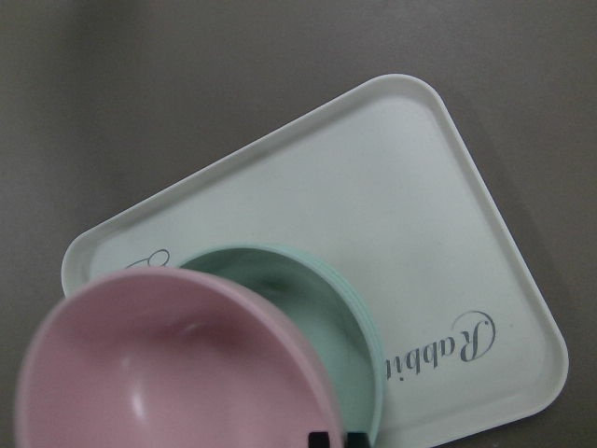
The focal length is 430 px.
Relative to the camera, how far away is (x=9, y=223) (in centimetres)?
37.1

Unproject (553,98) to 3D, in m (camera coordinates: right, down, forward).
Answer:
(0.155, -0.076, 0.263)

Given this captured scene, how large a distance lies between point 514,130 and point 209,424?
244mm

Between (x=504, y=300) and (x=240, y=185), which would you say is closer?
(x=504, y=300)

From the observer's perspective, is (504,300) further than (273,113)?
No

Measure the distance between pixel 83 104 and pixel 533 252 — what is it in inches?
13.90

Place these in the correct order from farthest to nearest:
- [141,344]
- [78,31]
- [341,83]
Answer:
[78,31] → [341,83] → [141,344]

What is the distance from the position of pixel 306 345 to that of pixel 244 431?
0.055m

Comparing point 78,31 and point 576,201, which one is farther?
point 78,31

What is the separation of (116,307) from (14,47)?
31.1 cm

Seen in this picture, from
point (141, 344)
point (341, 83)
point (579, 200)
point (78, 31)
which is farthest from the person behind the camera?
point (78, 31)

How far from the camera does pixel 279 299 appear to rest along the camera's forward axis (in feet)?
0.940

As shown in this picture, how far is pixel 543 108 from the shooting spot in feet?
0.866

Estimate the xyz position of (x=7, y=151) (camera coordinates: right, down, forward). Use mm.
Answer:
(-255, -62, 375)

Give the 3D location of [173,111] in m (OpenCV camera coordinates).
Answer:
(-0.097, -0.086, 0.333)

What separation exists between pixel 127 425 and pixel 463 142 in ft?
0.808

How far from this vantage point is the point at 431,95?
278 mm

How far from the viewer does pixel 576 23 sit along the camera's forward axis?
0.857 ft

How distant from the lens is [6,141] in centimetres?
37.6

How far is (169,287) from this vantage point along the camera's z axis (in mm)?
199

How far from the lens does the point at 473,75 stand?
0.905 feet

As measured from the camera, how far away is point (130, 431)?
0.209 m

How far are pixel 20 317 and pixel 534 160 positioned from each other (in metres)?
0.409
